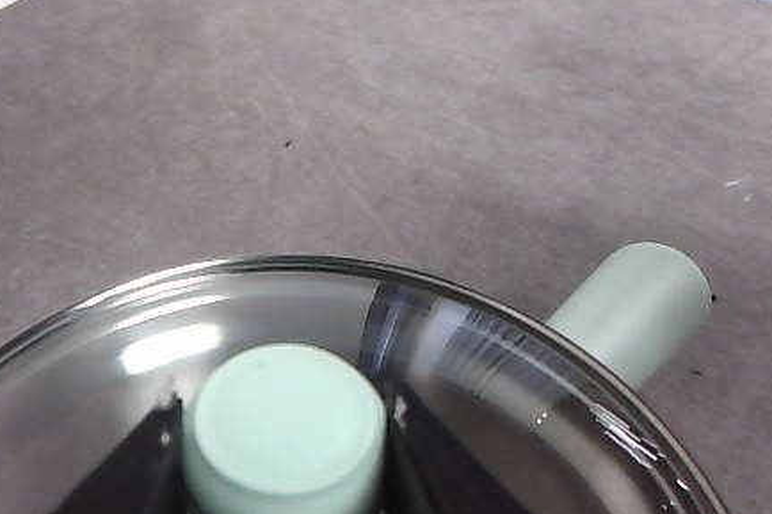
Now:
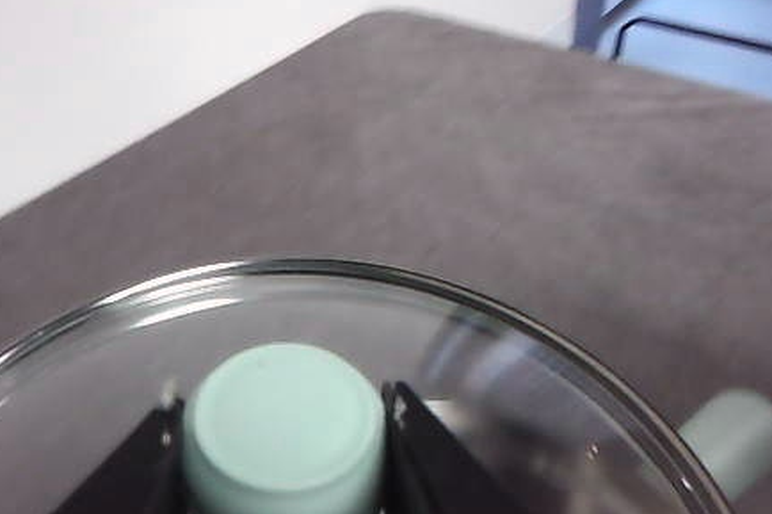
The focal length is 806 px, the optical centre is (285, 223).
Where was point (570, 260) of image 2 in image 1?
[444, 145]
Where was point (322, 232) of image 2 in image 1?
[161, 129]
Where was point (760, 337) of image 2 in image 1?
[652, 212]
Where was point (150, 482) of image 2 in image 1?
on the gripper
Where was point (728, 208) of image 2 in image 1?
[612, 83]
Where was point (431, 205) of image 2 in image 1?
[288, 95]
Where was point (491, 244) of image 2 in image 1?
[357, 133]
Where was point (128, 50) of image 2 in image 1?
out of view
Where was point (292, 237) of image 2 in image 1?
[124, 137]
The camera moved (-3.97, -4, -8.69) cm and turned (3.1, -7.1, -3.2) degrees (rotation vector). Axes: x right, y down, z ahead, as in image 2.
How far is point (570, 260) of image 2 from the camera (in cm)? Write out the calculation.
In image 1: (444, 145)
Lens distortion: small
With the camera's turn undone = (444, 145) rotated by (-3.1, 7.1, 3.2) degrees = (553, 199)
Disparity in y = 199 - 260 = -61 px
Pixels from centre = 199 - 223 = -24 px
Depth = (focal length × move down - pixels from centre × move ahead) / disparity = (806 × (-4) - (-24) × (-8.69)) / (-61) = (-3224 - 208.56) / (-61) = -3432.56 / (-61) = 56.3 cm
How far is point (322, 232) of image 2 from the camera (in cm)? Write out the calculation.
In image 1: (161, 129)
Lens distortion: small
With the camera's turn undone = (161, 129) rotated by (-3.1, 7.1, 3.2) degrees = (266, 170)
Disparity in y = 170 - 232 = -62 px
Pixels from centre = 170 - 223 = -53 px
Depth = (focal length × move down - pixels from centre × move ahead) / disparity = (806 × (-4) - (-53) × (-8.69)) / (-62) = (-3224 - 460.57) / (-62) = -3684.57 / (-62) = 59.4 cm
